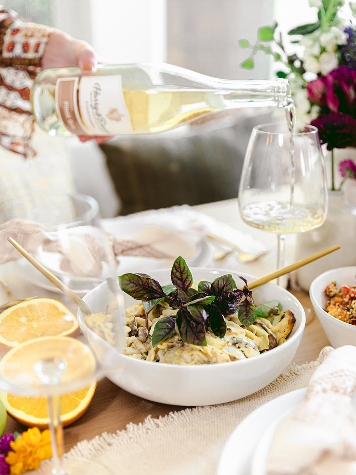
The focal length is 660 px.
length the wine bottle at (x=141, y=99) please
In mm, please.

Around 311 mm long.

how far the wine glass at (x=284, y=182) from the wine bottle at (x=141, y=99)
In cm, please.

That's roughly 19.9 cm.

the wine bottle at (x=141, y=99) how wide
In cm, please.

It measures about 8.1 cm.

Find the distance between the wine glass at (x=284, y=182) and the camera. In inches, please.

About 30.0 in.

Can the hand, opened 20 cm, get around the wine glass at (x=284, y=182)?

yep

